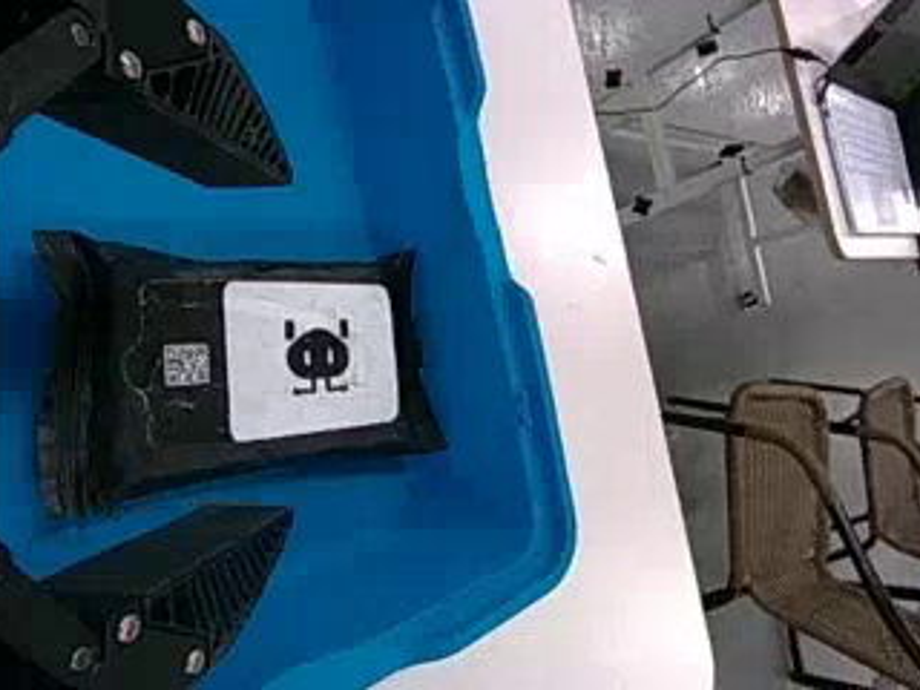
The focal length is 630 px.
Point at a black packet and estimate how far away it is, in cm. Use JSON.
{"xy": [237, 366], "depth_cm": 20.4}
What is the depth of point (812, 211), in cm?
131.5
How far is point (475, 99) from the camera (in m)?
0.263
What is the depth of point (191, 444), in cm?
19.2
